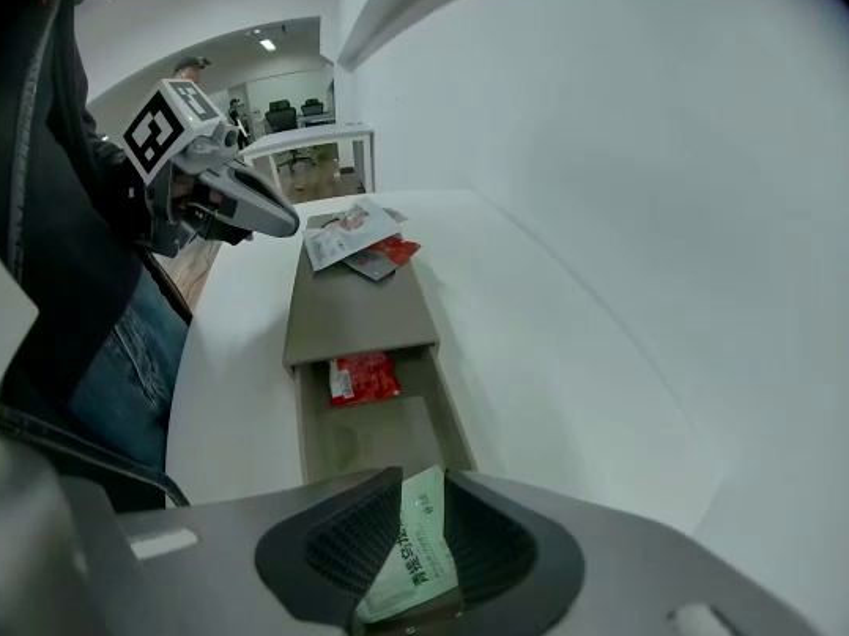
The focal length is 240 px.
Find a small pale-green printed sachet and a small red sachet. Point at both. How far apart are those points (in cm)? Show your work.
Small pale-green printed sachet: at (415, 551), depth ≈ 14.1 cm
Small red sachet: at (361, 378), depth ≈ 20.3 cm
Offset across the image ≈ 13.0 cm
Depth offset = 20.3 − 14.1 = 6.2 cm
Distance = √(offset across the image² + depth offset²) = √(13.0² + 6.2²) = 14.4 cm
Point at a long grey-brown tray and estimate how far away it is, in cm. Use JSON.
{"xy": [358, 323], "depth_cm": 17.9}
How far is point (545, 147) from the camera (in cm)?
32.3
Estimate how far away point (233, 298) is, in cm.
27.6
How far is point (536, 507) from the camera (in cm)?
6.6
